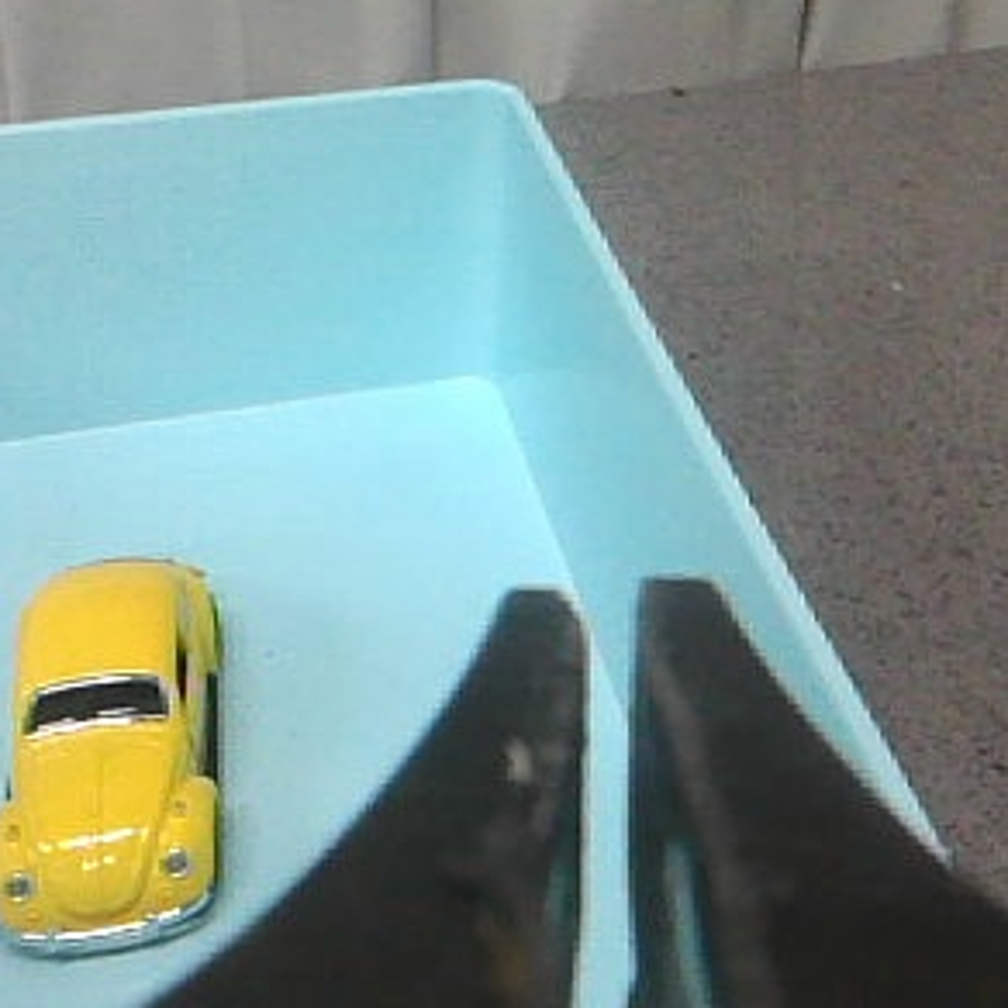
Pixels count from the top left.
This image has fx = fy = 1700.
The true length of the yellow beetle near (115, 757), not its pixel size, is 85 mm.
The physical width of the yellow beetle near (115, 757) comes out to 43 mm.
Seen from the camera, the open blue box near (654, 357) lies at a depth of 372 mm.
The 3D distance between the open blue box near (654, 357) and the yellow beetle near (115, 757) comes to 144 mm.
